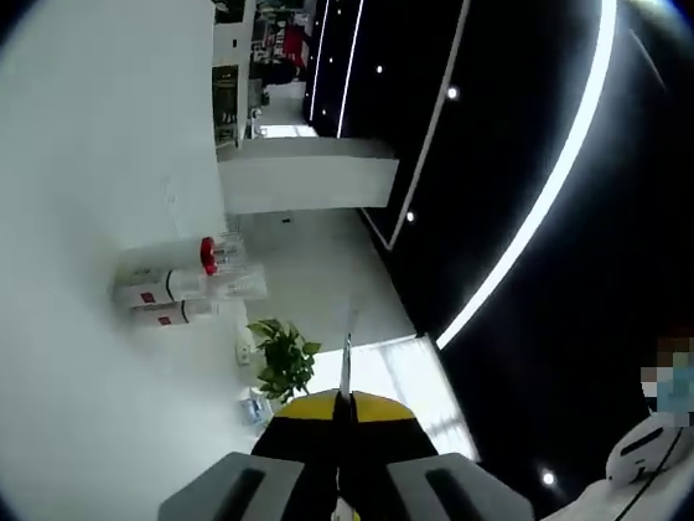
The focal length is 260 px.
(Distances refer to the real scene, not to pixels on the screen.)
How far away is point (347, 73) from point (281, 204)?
3.050m

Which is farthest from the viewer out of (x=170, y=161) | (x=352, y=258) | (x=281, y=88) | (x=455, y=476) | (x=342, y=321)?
(x=281, y=88)

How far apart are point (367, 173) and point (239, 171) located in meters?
1.400

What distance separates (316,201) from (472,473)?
3.034 meters

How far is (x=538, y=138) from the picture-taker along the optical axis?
1.563 m

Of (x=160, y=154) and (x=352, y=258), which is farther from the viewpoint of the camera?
(x=352, y=258)

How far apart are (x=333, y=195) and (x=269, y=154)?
88.1 centimetres

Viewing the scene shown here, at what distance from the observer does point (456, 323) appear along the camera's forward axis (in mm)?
2238

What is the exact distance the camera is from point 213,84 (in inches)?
87.79

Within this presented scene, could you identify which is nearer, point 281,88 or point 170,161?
point 170,161

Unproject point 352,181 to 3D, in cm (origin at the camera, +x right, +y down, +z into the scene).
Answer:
(6.5, -89.5, 289.5)

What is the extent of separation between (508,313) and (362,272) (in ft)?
6.123

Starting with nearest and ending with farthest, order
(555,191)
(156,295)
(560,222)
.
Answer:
(156,295) < (555,191) < (560,222)

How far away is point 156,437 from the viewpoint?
21.0cm

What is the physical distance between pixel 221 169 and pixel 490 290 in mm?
2711

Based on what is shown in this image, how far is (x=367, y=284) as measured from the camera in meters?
3.249

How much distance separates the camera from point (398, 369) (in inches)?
102.19

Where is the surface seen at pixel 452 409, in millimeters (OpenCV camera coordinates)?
(1159, 1601, 2338)

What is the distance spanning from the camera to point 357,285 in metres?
3.205

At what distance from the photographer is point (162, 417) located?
9.76 inches

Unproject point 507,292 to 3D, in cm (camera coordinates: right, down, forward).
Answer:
(147.0, 27.5, 206.7)

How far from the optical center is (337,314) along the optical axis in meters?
2.889

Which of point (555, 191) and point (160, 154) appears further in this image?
point (555, 191)
